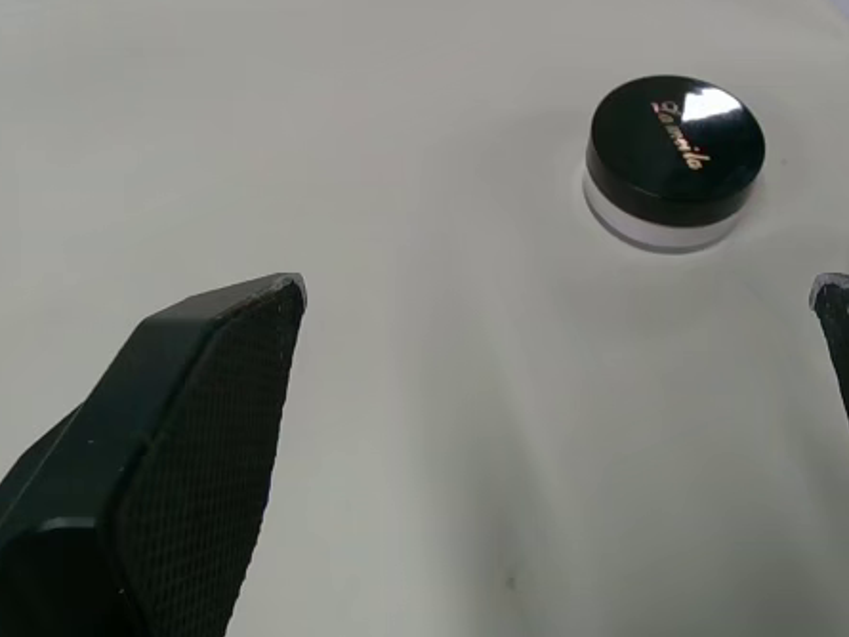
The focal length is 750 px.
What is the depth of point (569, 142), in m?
0.256
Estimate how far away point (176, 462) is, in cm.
6.4
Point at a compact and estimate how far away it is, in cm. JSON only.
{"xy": [674, 145], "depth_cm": 22.1}
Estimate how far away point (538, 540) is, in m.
0.178
